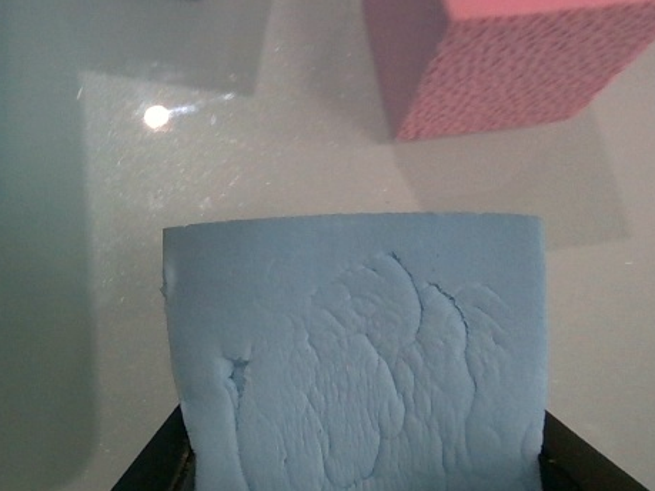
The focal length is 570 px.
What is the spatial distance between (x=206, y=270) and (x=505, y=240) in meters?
0.04

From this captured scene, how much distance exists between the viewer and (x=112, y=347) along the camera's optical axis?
0.530 feet

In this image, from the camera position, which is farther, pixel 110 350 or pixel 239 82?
pixel 239 82

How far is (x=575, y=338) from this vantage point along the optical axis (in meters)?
0.18

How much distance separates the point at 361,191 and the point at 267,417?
0.381 feet

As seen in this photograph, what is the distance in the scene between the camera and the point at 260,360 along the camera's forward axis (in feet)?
0.25

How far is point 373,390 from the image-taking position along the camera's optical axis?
0.08m

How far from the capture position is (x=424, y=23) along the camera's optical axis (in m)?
0.14

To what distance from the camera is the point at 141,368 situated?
0.528ft

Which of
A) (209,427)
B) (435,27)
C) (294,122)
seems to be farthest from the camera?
(294,122)

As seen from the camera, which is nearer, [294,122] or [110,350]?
[110,350]

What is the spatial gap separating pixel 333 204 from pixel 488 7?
0.242 ft

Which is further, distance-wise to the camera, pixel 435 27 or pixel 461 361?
pixel 435 27

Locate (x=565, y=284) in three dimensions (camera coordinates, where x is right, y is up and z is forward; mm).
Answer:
(74, -12, 182)

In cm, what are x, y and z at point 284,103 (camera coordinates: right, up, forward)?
(-1.4, 4.7, 19.0)

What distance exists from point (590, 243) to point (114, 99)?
0.526ft

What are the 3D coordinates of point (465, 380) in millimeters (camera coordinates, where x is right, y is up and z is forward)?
(19, -18, 79)

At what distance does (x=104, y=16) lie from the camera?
0.19 metres

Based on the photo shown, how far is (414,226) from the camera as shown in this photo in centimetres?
8.0

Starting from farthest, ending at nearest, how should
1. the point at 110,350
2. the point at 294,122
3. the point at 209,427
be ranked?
1. the point at 294,122
2. the point at 110,350
3. the point at 209,427

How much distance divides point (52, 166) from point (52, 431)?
81 millimetres

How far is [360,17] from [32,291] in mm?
142

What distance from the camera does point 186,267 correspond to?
78 millimetres
